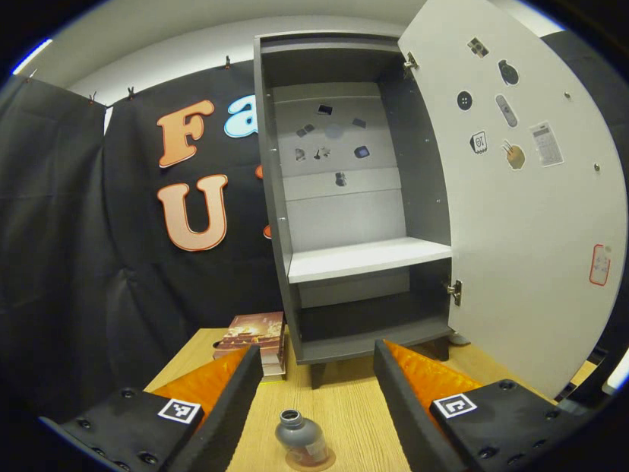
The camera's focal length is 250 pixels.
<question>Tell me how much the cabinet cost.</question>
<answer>Can't tell from the photo</answer>
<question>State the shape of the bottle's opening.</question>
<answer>Round</answer>
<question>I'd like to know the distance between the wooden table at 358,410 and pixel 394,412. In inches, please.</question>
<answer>About 17.5 inches</answer>
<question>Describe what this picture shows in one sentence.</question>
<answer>A gripper with orange-lined fingers reaches over a wooden table holding a small grey bottle, some books and an open grey cabinet, with black cloth and large letters behind.</answer>
